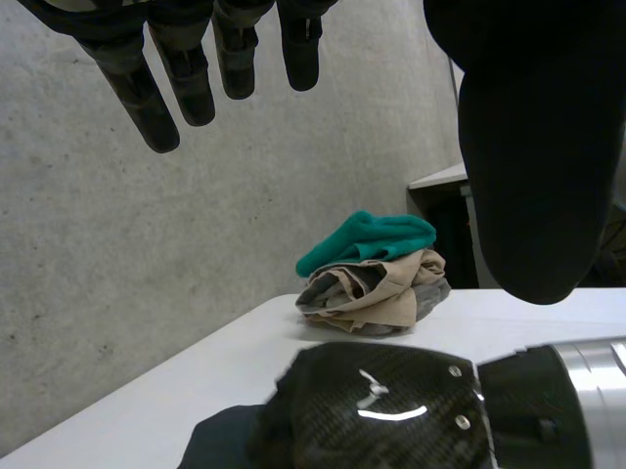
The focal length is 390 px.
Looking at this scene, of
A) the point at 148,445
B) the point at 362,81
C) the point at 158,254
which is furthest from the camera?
the point at 362,81

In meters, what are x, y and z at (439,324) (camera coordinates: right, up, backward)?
(0.197, -0.137, -0.602)

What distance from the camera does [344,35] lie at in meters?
1.419

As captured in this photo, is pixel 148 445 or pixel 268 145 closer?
pixel 148 445

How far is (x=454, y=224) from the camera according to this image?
1.878m

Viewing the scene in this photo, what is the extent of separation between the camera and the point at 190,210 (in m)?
0.818

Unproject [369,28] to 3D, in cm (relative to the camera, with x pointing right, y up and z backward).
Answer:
(23.0, 87.2, -158.9)

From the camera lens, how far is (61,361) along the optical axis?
0.599 m

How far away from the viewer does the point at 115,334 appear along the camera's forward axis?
26.37 inches

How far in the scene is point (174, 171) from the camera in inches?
31.31

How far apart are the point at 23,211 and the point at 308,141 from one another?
78.3 centimetres

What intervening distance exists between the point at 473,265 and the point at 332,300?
1.429m

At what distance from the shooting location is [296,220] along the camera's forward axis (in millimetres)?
1101

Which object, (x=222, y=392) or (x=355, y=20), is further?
(x=355, y=20)

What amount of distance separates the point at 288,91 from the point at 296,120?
0.087m

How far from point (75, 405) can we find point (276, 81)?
2.950ft

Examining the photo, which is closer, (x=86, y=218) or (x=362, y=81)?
(x=86, y=218)

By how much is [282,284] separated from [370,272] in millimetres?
470

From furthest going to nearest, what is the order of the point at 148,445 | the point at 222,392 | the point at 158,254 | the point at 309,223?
1. the point at 309,223
2. the point at 158,254
3. the point at 222,392
4. the point at 148,445

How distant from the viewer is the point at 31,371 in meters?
0.567

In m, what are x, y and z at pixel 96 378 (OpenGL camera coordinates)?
(-0.364, -0.236, -0.637)

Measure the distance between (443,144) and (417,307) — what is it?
6.059 feet

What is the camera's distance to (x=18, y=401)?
0.551 m
